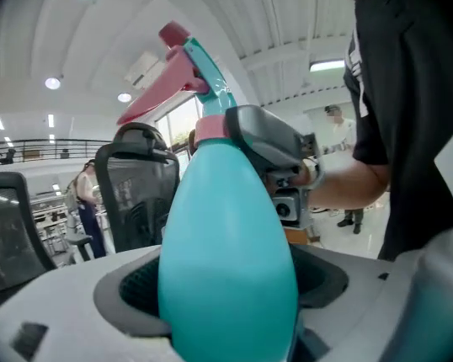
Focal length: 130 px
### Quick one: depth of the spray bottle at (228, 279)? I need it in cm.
roughly 4.5 cm

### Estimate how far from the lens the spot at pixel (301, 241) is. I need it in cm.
roughly 97.4 cm

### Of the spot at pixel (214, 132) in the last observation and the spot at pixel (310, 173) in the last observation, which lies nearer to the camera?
the spot at pixel (214, 132) in the last observation

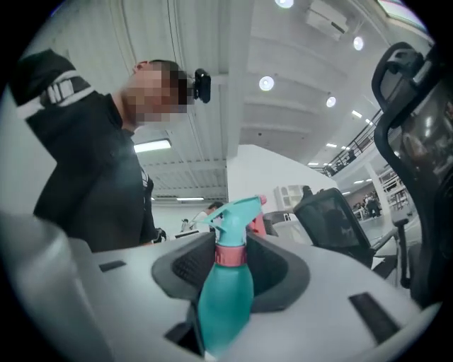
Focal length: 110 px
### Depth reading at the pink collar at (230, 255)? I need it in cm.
roughly 7.9 cm

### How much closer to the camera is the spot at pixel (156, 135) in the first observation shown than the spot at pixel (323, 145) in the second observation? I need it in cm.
385.1 cm

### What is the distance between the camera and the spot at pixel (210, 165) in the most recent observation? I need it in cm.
roughly 276.5 cm

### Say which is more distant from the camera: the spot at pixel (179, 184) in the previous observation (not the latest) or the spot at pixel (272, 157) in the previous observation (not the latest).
the spot at pixel (179, 184) in the previous observation (not the latest)

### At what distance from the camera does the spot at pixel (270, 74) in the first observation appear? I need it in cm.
roughly 198.5 cm

